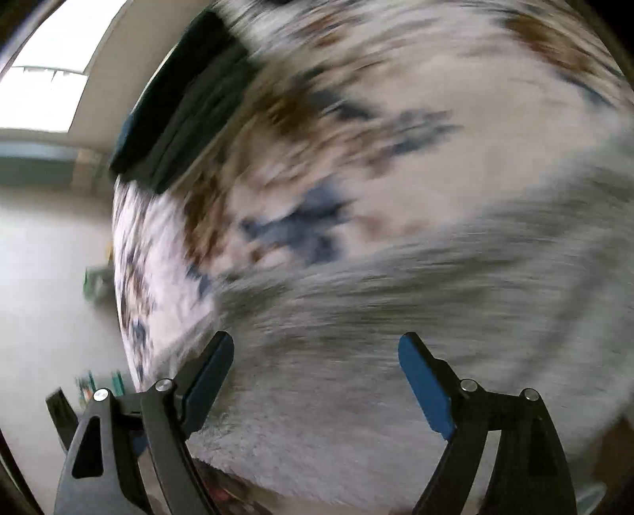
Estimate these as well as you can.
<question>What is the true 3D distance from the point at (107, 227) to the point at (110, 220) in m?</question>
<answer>They're about 0.08 m apart.</answer>
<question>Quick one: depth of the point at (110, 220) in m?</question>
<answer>Roughly 1.55 m from the viewpoint.</answer>
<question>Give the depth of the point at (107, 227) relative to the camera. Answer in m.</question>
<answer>1.51 m from the camera.</answer>
